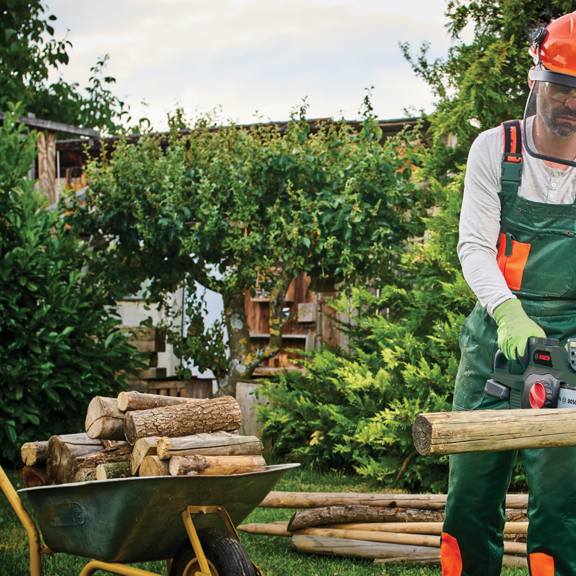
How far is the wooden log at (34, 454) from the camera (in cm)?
294.9
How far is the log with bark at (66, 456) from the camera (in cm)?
286.9
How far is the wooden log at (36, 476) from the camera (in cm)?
298.4
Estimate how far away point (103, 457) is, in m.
2.79
